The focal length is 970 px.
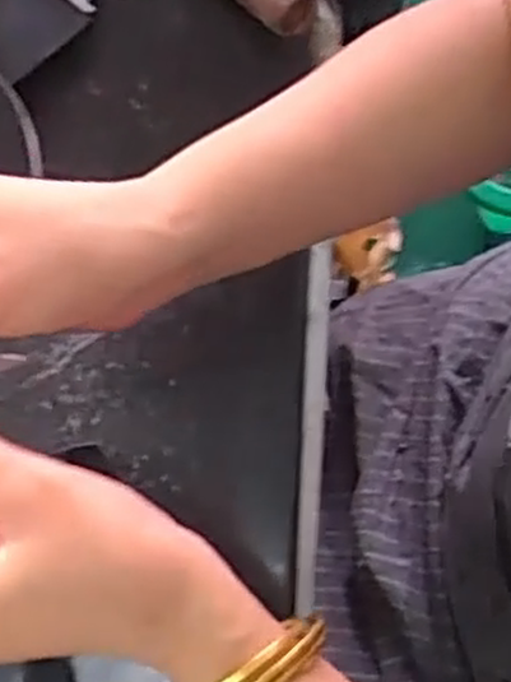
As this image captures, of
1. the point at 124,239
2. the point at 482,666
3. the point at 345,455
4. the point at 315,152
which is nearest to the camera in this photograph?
the point at 124,239

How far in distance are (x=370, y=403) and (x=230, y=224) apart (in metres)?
0.250

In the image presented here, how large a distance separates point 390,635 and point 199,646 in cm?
22.8

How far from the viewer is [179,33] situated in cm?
49.1

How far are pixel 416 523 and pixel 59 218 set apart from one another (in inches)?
11.45

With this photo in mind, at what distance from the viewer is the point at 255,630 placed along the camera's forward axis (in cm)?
29.8

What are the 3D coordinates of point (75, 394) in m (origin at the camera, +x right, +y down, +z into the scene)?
(-0.080, 0.025, 0.444)

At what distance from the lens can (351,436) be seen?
1.894 ft

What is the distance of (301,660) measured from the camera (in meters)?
0.302

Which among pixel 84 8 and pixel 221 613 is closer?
pixel 221 613

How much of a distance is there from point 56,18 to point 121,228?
20.2 centimetres

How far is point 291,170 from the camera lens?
1.173 feet

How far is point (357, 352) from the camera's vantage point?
594 millimetres

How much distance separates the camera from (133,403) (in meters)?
0.439

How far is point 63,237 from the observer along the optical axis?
307mm

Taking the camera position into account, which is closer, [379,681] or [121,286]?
[121,286]

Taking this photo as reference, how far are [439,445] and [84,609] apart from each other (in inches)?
11.33

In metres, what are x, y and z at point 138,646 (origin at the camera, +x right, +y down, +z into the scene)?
(-0.035, 0.092, 0.291)

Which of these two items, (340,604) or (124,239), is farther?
(340,604)

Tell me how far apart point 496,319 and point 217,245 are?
10.17 inches

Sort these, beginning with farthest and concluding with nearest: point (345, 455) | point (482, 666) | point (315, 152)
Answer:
point (345, 455) → point (482, 666) → point (315, 152)

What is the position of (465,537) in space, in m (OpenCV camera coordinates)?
(0.105, 0.098, 0.475)

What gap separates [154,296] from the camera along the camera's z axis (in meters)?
0.337
